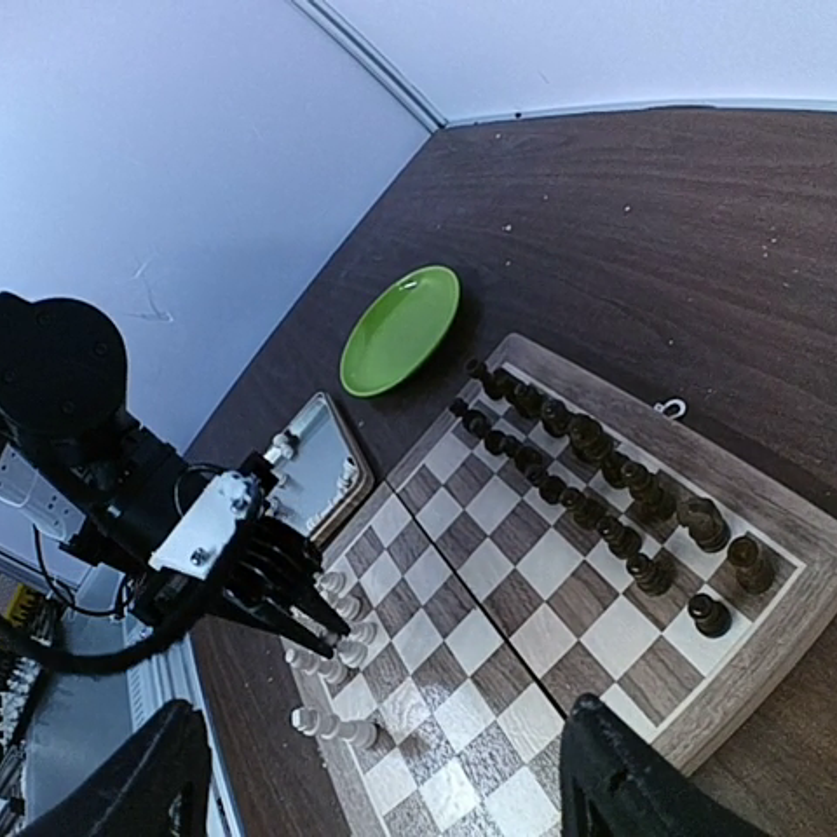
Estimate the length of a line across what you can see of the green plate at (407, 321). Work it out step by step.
Real size ≈ 15.0 cm
Opposite edges: (347, 391), (450, 273)
Size in pixels = √((450 − 347)² + (391 − 273)²) = 157 px
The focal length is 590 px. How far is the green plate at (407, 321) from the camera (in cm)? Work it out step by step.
Distance = focal length × real size ÷ size in pixels = 590 × 15.0 ÷ 157 = 56.4 cm
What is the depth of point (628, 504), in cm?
27.8
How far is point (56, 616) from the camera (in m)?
0.917
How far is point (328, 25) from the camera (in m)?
0.773
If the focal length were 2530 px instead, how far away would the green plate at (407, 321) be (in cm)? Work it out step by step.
Distance = focal length × real size ÷ size in pixels = 2530 × 15.0 ÷ 157 = 241.7 cm
